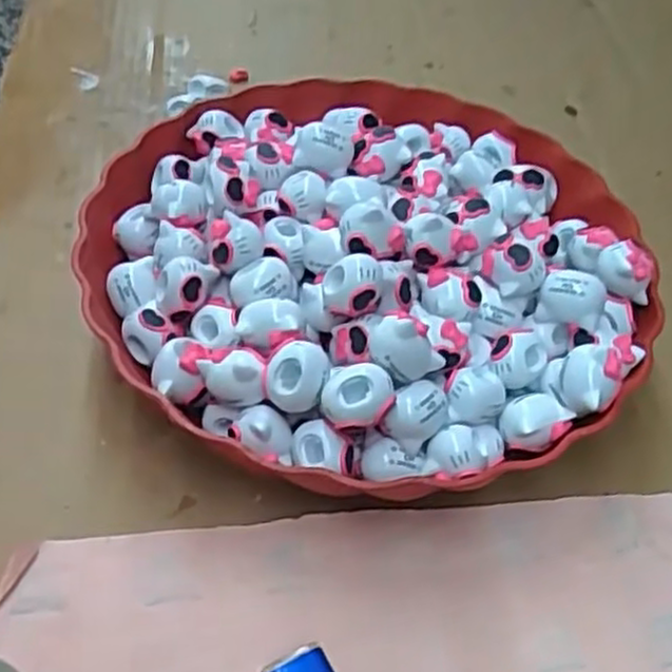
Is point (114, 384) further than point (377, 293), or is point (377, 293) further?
point (114, 384)

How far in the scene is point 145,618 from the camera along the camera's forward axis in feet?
0.911

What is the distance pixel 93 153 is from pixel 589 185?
0.268m

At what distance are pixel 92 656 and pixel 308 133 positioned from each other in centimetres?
22.9

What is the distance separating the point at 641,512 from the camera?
324mm

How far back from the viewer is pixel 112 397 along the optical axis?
342mm

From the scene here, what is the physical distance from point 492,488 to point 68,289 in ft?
0.702

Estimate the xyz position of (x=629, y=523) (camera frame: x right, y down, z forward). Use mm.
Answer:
(118, 76, 322)

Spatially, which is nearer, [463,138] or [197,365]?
[197,365]

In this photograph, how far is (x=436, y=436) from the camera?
29.0 centimetres

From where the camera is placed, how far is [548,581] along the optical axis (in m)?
0.302

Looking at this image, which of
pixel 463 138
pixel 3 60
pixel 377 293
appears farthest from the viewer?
pixel 3 60

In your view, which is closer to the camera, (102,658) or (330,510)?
(102,658)

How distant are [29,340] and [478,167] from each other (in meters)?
0.228

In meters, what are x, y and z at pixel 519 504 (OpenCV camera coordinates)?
(0.074, 0.068, 0.320)

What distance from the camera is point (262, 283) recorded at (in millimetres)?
316

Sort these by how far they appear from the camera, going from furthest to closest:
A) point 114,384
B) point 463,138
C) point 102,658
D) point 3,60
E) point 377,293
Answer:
point 3,60 → point 463,138 → point 114,384 → point 377,293 → point 102,658

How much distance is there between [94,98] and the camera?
1.604 ft

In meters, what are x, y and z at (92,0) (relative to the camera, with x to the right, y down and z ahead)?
(-0.164, -0.225, 0.551)

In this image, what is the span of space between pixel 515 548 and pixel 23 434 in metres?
0.202

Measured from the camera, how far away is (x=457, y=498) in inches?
12.46

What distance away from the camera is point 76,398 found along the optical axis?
342mm

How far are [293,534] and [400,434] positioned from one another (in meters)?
0.059
